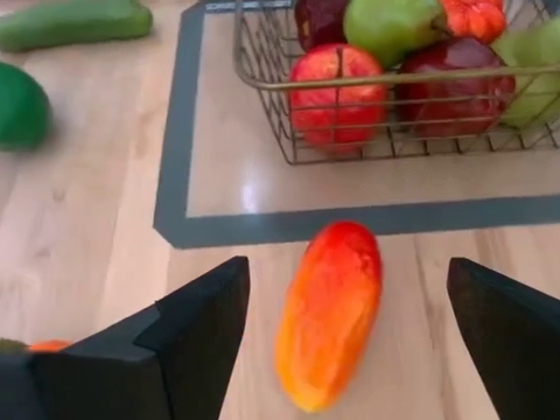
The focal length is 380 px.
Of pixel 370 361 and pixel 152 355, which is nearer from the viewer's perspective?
pixel 152 355

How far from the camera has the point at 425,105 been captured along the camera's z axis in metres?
0.266

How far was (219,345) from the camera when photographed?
0.084 meters

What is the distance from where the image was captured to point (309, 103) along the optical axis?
27.1 cm

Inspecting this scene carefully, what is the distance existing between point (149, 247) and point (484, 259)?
25.5 cm

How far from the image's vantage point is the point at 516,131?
1.022 feet

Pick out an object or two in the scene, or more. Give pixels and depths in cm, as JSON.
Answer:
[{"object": "orange-red mango", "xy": [327, 314], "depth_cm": 20.9}, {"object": "grey tray", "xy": [179, 175], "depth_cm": 32.9}]

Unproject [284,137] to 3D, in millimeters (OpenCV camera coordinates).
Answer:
(4, -65, 337)

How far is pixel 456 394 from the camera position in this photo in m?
0.233

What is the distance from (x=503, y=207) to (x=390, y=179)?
9.3 centimetres

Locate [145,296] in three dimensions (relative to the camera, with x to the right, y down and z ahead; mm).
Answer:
(-97, 63, 284)

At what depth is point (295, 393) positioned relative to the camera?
0.200 m

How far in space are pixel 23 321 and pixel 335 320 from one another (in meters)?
0.227

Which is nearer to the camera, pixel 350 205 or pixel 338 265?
pixel 338 265

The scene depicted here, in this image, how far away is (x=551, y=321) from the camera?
0.063 meters

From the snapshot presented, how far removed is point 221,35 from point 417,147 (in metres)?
0.236

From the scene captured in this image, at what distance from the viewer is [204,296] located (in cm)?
8.2

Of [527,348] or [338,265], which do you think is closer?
[527,348]
